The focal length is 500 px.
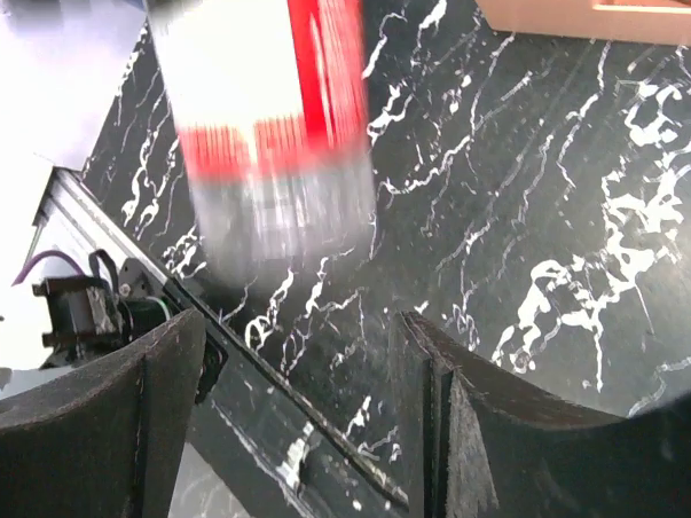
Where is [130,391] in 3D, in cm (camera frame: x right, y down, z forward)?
(-4.0, 2.4, 8.9)

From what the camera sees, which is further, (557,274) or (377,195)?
(377,195)

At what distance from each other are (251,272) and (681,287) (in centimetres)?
35.2

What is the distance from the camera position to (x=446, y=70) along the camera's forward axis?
1.338 feet

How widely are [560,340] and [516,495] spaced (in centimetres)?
31.3

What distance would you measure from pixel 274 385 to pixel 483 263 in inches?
9.01

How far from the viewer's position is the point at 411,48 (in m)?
0.425

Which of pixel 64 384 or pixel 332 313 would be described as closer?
pixel 64 384

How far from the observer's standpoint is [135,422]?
9.2 centimetres

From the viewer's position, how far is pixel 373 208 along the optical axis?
43.0 centimetres

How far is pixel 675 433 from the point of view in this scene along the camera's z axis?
1.59 inches

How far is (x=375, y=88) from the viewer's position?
0.439 metres

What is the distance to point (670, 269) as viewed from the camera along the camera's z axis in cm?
31.9

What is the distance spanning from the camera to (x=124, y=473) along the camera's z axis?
0.087 metres

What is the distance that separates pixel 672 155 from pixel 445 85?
169mm

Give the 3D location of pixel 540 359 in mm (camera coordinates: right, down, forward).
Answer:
(136, 70, 353)

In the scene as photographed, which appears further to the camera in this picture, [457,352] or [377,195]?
[377,195]

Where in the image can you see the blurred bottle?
(277, 122)
